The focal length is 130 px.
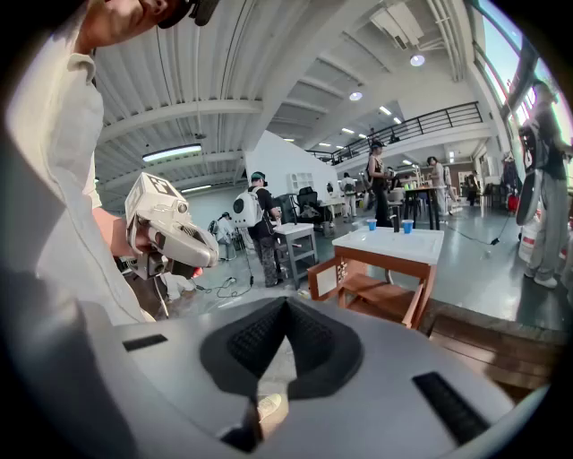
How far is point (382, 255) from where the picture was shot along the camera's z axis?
23.32 inches

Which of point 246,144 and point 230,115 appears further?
point 246,144

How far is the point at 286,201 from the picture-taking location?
10.089 feet

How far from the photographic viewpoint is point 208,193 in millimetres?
4480

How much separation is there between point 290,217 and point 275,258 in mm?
1258

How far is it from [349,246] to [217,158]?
12.479 feet

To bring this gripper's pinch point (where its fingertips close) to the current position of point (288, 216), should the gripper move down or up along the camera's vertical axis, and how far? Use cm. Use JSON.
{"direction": "up", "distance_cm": 37.9}

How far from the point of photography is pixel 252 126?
2161mm

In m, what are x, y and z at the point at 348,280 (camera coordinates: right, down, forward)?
(0.468, 0.387, 0.972)

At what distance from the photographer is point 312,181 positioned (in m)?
4.73

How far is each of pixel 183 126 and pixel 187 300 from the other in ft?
9.63

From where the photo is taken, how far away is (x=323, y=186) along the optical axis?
501.2 cm

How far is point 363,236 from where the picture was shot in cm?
89.4

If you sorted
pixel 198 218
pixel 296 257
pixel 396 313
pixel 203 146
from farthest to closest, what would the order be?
pixel 198 218 → pixel 203 146 → pixel 296 257 → pixel 396 313

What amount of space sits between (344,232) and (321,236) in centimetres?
50.1

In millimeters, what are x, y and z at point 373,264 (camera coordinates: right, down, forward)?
(456, 184, 646)

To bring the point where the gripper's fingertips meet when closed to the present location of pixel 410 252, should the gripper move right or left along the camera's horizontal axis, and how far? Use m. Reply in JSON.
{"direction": "right", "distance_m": 0.557}

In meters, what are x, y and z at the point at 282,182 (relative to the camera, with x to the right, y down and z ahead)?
(-0.194, -1.503, 4.083)

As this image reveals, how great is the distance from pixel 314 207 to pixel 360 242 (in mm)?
2343

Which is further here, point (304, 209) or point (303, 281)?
point (304, 209)

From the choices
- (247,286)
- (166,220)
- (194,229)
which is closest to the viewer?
(166,220)

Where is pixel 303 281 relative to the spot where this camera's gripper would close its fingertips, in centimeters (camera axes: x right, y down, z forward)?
(20.3, 64.9, 167.1)

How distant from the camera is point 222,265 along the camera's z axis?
2.93 meters

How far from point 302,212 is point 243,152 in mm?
2174

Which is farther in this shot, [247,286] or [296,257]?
[247,286]

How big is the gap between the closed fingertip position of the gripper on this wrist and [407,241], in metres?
0.92

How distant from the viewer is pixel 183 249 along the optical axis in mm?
146
